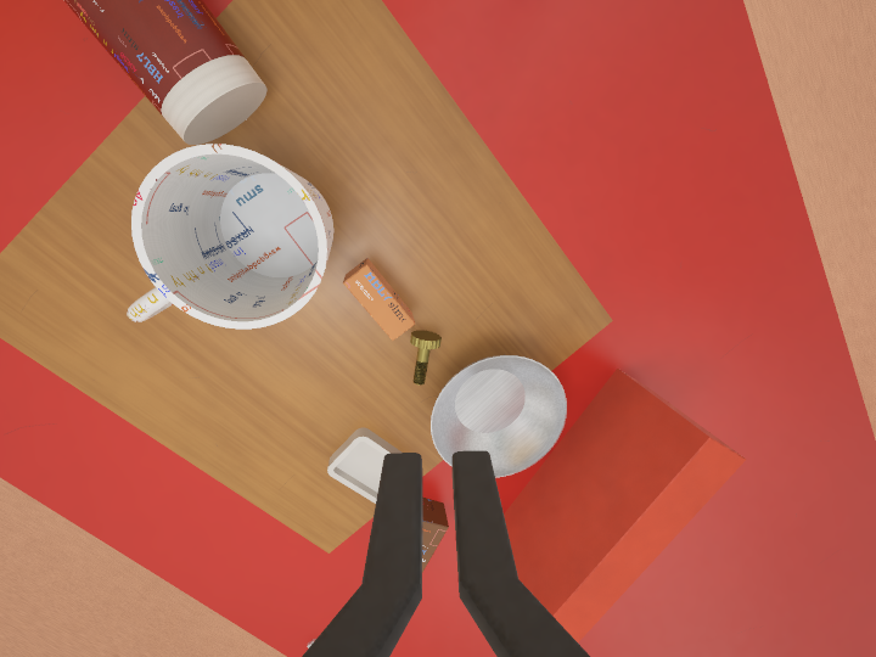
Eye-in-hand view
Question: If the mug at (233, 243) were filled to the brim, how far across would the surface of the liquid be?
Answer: 8.0 cm

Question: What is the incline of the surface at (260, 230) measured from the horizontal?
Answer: 0 deg

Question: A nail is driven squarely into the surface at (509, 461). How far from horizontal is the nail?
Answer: 34 deg

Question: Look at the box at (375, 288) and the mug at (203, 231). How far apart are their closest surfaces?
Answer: 1.6 cm

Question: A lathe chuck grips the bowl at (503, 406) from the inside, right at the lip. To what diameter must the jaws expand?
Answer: 11.0 cm

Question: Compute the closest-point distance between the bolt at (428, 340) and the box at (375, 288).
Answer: 1.0 cm

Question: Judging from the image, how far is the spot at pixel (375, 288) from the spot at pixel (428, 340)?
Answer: 5.8 cm

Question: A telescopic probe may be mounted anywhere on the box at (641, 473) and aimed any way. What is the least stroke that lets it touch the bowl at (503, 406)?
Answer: 3.3 cm

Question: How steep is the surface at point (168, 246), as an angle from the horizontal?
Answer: 87 deg

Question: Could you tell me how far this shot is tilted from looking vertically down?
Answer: 21 deg

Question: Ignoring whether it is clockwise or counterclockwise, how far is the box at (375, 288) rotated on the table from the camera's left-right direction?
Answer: 54 deg

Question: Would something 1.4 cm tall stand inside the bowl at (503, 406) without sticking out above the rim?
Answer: yep

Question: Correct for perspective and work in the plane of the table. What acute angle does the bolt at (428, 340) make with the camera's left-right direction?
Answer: 81 deg

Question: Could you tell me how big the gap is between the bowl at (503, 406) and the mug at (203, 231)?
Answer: 12.1 cm

